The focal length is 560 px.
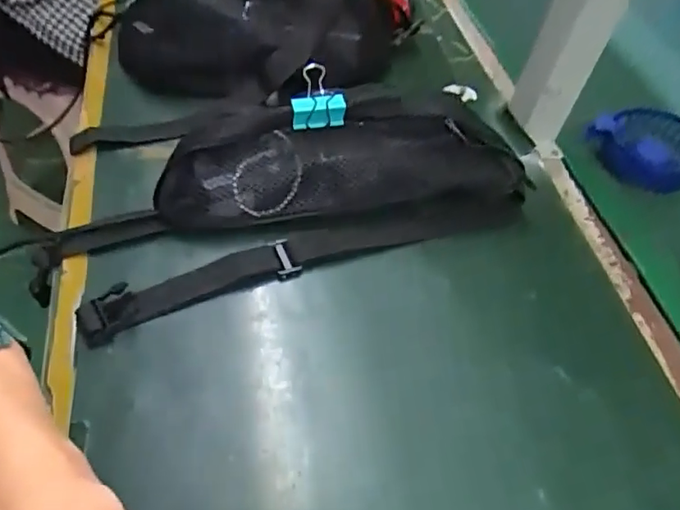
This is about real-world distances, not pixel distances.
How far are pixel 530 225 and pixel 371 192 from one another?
12.9cm

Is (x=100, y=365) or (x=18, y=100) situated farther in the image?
(x=18, y=100)

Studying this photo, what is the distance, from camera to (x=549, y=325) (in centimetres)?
41.0

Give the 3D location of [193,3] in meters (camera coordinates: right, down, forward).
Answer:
(-0.140, -0.237, 0.523)

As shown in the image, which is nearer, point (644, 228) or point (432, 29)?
point (644, 228)

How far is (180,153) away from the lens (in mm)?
434

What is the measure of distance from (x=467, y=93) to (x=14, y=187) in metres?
1.044

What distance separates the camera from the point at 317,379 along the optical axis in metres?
0.370

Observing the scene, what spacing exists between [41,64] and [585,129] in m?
0.812

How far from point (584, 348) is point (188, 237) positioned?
299 millimetres

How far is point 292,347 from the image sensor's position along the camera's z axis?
0.382 meters

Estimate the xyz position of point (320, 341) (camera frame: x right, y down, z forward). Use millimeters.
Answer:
(-15, 61, 389)

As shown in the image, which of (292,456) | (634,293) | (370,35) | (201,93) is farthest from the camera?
(370,35)

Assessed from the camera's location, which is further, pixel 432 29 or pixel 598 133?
pixel 432 29

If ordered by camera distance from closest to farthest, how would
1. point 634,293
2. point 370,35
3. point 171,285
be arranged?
point 171,285 < point 634,293 < point 370,35

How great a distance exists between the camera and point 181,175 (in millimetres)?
426

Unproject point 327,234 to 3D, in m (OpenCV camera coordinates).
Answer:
(-0.011, -0.016, 0.444)

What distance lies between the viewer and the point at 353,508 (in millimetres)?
325

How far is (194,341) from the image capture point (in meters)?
0.372

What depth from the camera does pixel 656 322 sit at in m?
0.424

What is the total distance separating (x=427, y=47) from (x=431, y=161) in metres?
0.223

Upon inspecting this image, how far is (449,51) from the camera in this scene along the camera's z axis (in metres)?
0.612

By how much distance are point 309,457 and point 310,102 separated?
0.252 metres
